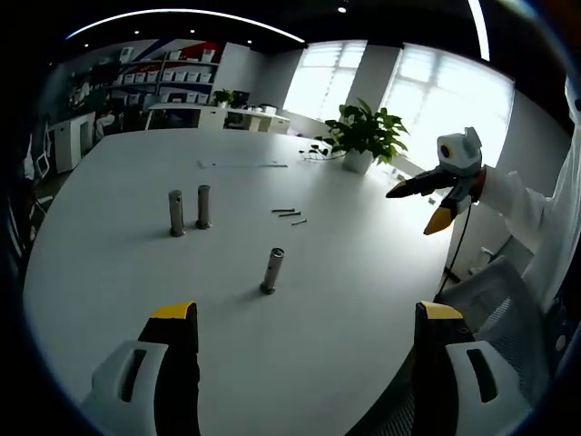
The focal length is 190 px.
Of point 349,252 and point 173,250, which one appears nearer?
point 173,250

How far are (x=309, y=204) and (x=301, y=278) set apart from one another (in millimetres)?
223

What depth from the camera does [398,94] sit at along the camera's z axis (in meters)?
2.040

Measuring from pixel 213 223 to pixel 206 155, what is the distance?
0.355 meters

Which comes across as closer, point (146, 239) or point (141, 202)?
point (146, 239)

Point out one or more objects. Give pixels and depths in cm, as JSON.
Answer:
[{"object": "lone pin", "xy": [270, 271], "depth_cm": 19.9}]

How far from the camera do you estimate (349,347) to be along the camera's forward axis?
18.3cm

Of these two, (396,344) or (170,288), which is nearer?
(170,288)

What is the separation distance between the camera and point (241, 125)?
12.177 feet

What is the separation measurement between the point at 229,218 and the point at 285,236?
102 mm

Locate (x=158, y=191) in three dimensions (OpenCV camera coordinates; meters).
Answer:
(-0.292, -0.063, 0.306)

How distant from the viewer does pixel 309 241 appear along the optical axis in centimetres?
33.0

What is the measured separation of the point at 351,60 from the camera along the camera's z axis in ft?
7.929

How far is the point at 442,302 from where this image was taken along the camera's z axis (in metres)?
0.271

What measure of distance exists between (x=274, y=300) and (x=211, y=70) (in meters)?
5.660

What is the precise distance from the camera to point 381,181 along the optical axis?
958mm

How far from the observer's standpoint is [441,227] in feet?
0.693

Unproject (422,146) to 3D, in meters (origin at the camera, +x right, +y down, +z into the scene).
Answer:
(1.557, -0.988, 2.023)
